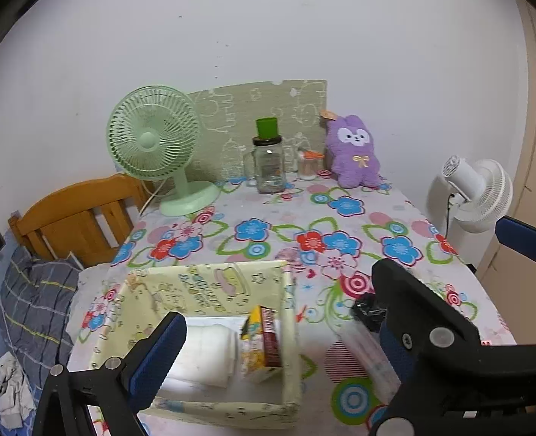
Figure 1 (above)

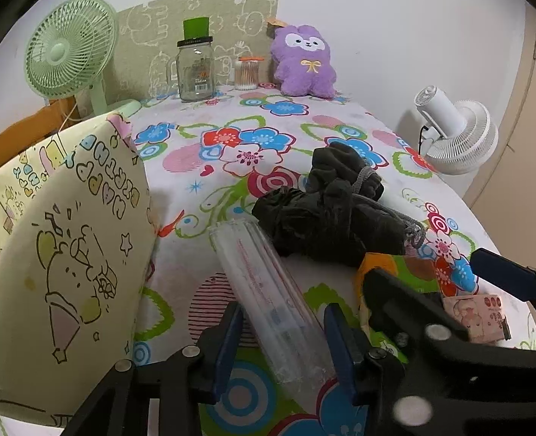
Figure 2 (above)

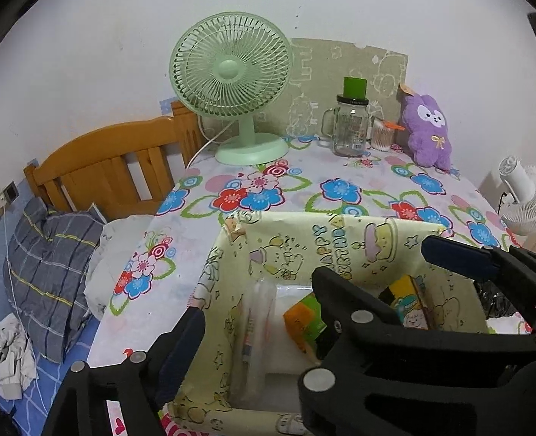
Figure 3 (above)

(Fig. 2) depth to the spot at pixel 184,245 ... 0.160m
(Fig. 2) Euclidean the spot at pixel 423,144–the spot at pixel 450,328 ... 0.701m
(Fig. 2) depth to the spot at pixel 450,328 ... 0.046m
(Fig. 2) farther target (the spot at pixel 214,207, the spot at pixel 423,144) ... the spot at pixel 423,144
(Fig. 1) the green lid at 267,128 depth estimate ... 0.517m
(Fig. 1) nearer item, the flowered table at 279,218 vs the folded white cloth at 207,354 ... the folded white cloth
